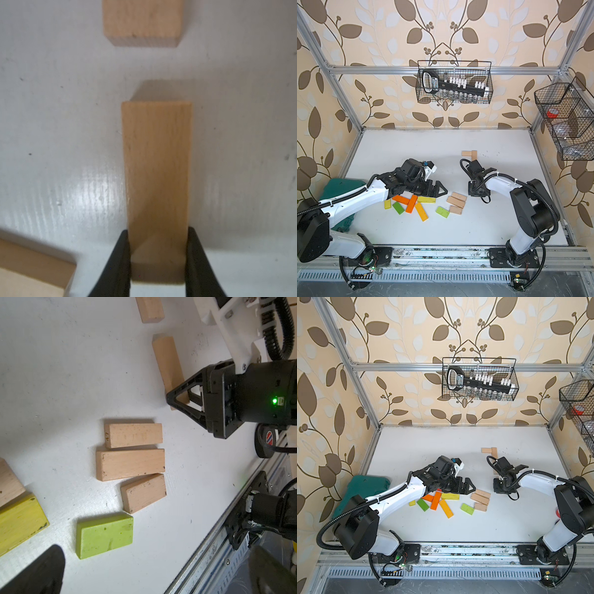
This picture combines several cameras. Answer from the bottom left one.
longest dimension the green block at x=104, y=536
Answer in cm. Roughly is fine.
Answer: 6
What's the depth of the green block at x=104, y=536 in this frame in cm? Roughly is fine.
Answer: 19
